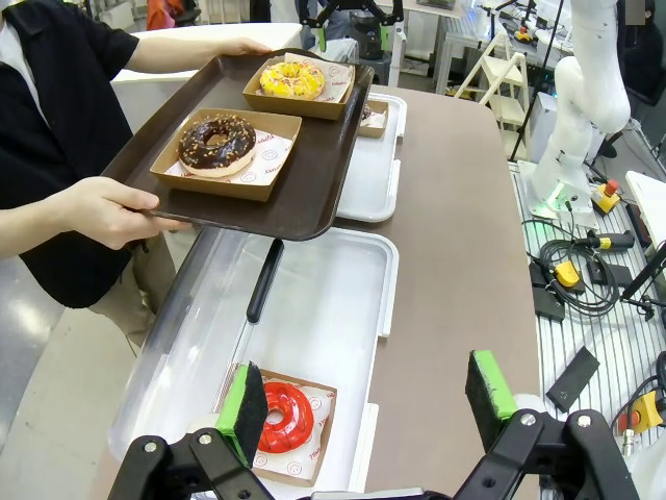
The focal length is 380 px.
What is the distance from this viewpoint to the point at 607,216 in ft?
2.986

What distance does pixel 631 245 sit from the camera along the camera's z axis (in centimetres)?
81.6

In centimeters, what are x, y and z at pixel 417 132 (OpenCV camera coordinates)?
(20.6, -29.4, 86.3)

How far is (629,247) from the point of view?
81.8 centimetres

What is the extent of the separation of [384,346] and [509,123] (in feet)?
6.541

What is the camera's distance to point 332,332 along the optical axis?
21.07 inches

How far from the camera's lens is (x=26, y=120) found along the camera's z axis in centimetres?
39.4

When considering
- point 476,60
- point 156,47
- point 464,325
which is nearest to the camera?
point 464,325

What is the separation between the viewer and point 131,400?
0.424 m

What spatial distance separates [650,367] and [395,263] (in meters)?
0.700

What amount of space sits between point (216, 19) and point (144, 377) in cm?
385.7

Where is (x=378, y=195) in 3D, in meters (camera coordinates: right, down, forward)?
(0.087, -0.114, 0.708)

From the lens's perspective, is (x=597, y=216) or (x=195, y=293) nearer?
(x=195, y=293)

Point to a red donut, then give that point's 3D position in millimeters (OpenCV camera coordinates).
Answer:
(287, 414), at (-54, 193, 431)

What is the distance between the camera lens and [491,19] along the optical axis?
1631 millimetres

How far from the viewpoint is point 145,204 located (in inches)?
14.65

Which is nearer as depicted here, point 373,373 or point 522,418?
point 522,418

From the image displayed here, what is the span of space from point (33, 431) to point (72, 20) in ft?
5.260
